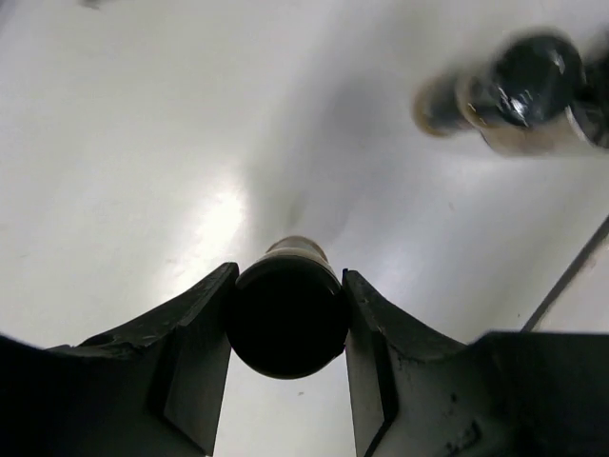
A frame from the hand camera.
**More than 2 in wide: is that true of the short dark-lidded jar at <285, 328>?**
Nope.

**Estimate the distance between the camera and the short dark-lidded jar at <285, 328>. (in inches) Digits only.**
4.7

